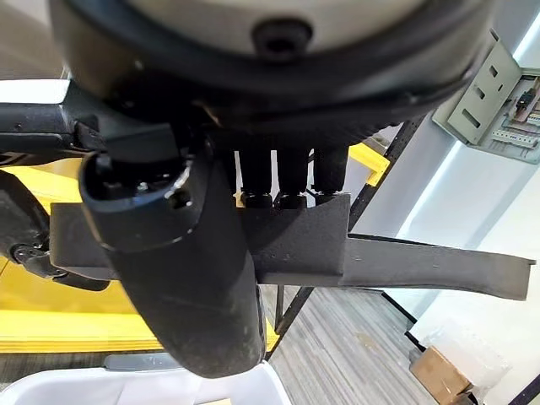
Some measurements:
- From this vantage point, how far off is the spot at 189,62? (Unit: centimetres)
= 4.5
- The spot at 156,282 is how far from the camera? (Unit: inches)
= 2.4
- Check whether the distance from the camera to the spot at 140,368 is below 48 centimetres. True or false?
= True
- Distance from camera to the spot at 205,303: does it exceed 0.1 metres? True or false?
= False
